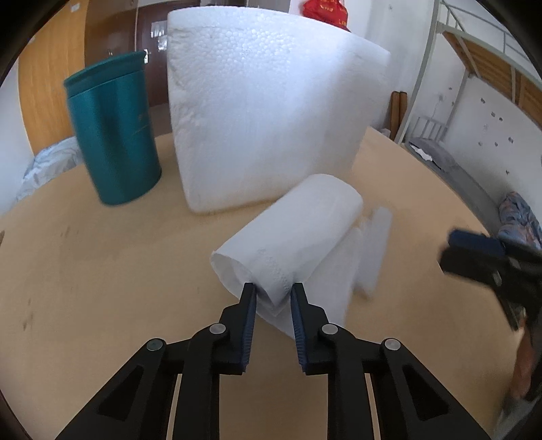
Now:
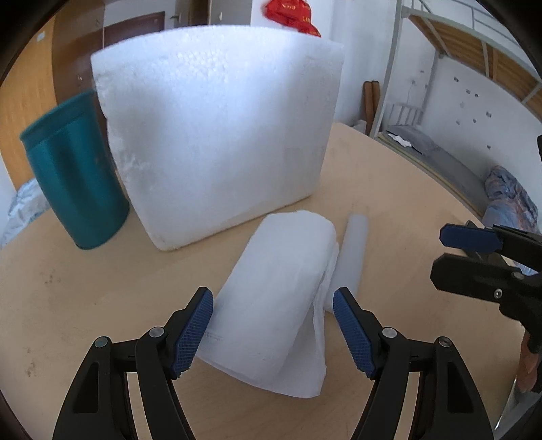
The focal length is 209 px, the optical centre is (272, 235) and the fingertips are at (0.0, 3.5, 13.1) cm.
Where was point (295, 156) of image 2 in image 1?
[334, 140]
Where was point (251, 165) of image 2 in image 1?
[295, 142]
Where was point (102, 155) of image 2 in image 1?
[145, 114]
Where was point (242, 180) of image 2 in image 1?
[285, 154]
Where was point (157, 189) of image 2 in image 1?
[206, 146]
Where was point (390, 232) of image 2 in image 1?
[409, 228]
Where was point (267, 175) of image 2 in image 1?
[307, 154]
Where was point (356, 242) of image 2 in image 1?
[380, 231]
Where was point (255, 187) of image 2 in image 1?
[295, 163]
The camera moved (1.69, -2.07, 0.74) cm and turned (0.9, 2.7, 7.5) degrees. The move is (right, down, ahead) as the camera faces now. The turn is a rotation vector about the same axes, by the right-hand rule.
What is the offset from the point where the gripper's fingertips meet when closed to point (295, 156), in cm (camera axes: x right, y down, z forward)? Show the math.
Same point in image 1: (334, 140)
Lens distortion: too large to triangulate
Depth ≈ 16.3 cm
Right of the camera ≈ 1.9 cm
Down from the camera ≈ -6.5 cm
Offset = (right, down, depth) - fingertips = (1.9, -6.5, 16.3) - (0.0, 3.5, 13.1) = (1.9, -10.0, 3.2) cm
If I closed now, would that point be between the fingertips? no
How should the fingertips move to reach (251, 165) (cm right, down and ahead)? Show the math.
Same point in image 1: (295, 142)
Lens distortion: too large to triangulate
Depth ≈ 14.5 cm
Right of the camera ≈ -1.5 cm
Down from the camera ≈ -5.1 cm
Offset = (right, down, depth) - fingertips = (-1.5, -5.1, 14.5) - (0.0, 3.5, 13.1) = (-1.5, -8.6, 1.4) cm
If I closed now, would that point be between the fingertips? no
